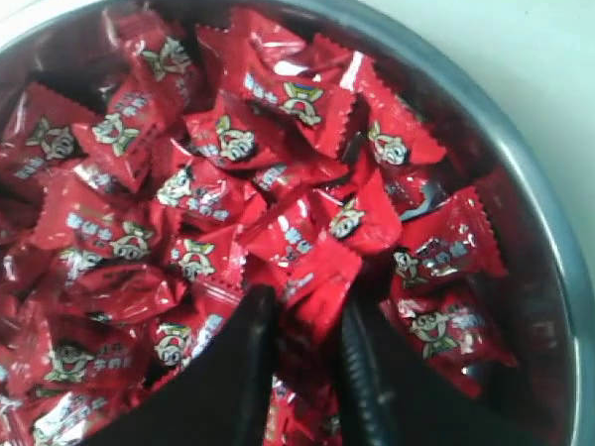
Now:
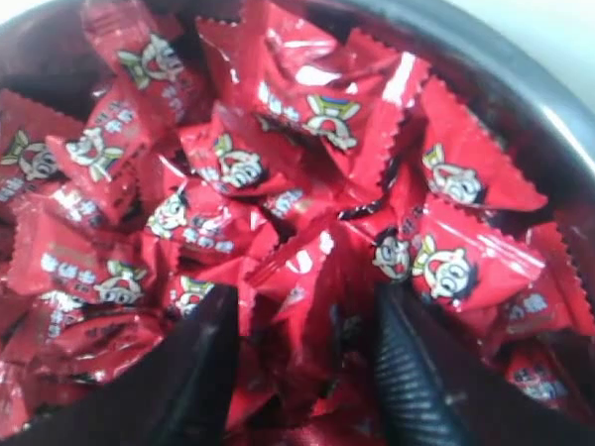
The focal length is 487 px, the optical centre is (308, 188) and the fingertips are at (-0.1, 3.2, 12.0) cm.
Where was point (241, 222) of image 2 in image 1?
[236, 193]
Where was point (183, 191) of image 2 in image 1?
[189, 167]
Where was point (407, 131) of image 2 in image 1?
[358, 111]
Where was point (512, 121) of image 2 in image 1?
[433, 104]
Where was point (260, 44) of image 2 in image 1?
[246, 44]
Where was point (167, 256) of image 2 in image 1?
[171, 221]
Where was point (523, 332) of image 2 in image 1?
[449, 274]
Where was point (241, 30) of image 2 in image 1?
[230, 34]
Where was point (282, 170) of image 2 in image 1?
[269, 145]
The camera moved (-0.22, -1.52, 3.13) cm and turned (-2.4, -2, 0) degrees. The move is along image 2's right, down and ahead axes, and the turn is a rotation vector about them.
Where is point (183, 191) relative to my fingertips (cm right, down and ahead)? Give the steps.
Same point in image 1: (189, 167)
Lens distortion: small
With the camera's turn undone = (189, 167) rotated by (2.4, 2, 0) degrees = (207, 147)
Parallax in y = 147 - 191 = -44 px
Pixels from centre = 147 - 188 = -41 px
Depth = (focal length · move down - pixels from centre · move ahead) / parallax = (487 · (-1.52) - (-41) · 3.13) / (-44) = (-740.24 - (-128.33)) / (-44) = -611.91 / (-44) = 13.9 cm
Right of the camera = (x - centre x) · depth / focal length = (183 - 308) · 13.9 / 487 = -3.6 cm
Down from the camera = (y - centre y) · depth / focal length = (191 - 188) · 13.9 / 487 = 0.1 cm
From the fingertips = (right, down, depth) - fingertips = (-3.6, 0.1, 13.9) - (-0.1, 3.2, 12.0) = (-3.5, -3.1, 1.9) cm
Between the fingers? no
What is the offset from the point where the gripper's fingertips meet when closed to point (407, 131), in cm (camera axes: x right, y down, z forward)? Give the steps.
Same point in image 1: (358, 111)
Lens distortion: small
With the camera's turn undone = (358, 111) rotated by (2.4, 2, 0) degrees = (376, 90)
Parallax in y = 90 - 131 = -41 px
Pixels from centre = 90 - 188 = -98 px
Depth = (focal length · move down - pixels from centre · move ahead) / parallax = (487 · (-1.52) - (-98) · 3.13) / (-41) = (-740.24 - (-306.74)) / (-41) = -433.5 / (-41) = 10.6 cm
Right of the camera = (x - centre x) · depth / focal length = (407 - 308) · 10.6 / 487 = 2.2 cm
Down from the camera = (y - centre y) · depth / focal length = (131 - 188) · 10.6 / 487 = -1.2 cm
From the fingertips = (right, down, depth) - fingertips = (2.2, -1.2, 10.6) - (-0.1, 3.2, 12.0) = (2.3, -4.4, -1.4) cm
Between the fingers? no
